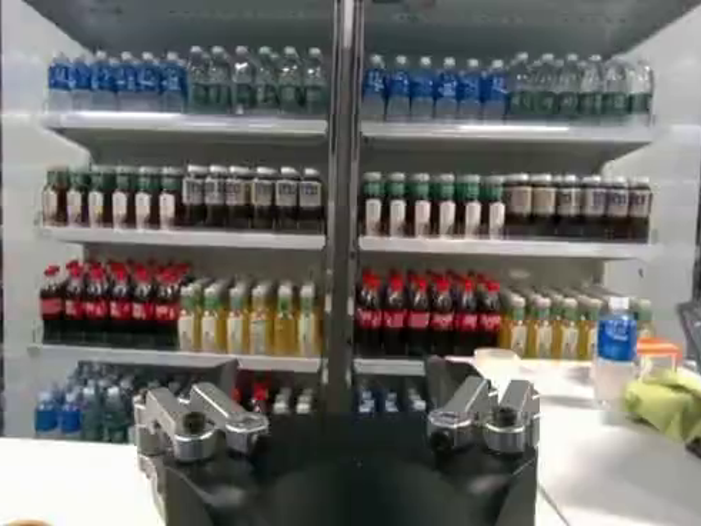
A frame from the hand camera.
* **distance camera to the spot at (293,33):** 1.60 m
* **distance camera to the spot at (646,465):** 0.67 m
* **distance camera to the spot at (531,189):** 1.42 m
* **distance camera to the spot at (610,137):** 1.46 m
